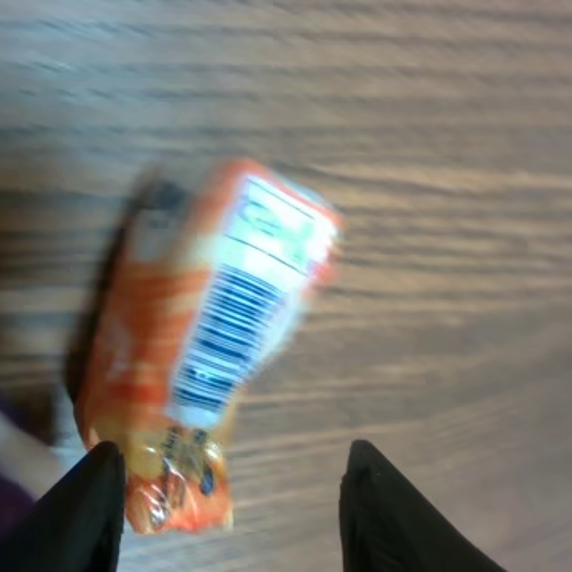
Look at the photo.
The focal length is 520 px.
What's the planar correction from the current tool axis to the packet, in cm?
right 0.0 cm and up 2.6 cm
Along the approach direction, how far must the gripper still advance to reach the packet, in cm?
3.2 cm
